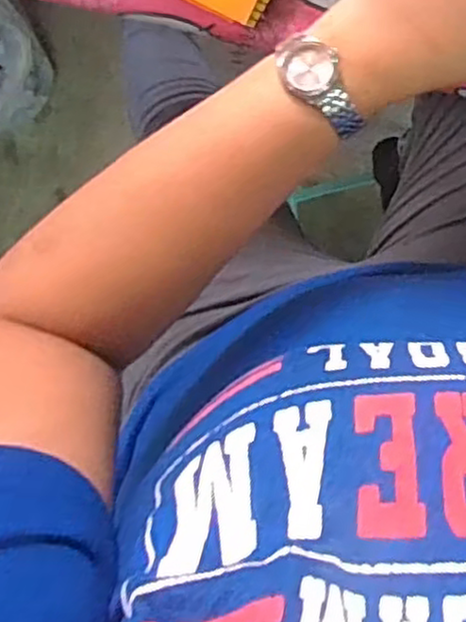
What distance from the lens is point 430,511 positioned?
24.1cm

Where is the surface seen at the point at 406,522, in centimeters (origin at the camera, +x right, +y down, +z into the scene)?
(5.8, 6.6, 24.0)

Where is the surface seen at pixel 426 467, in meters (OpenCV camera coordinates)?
(0.068, 0.052, 0.248)

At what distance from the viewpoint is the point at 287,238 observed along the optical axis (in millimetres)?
650

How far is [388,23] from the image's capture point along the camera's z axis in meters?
0.308

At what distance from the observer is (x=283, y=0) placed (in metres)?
0.439

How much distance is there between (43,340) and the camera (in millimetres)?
324

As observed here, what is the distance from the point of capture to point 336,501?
244 millimetres

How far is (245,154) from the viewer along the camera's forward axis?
13.11 inches

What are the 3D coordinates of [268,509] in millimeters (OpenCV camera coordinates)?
(14, 60, 245)

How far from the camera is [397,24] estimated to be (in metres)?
0.307

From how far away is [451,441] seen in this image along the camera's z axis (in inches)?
9.96
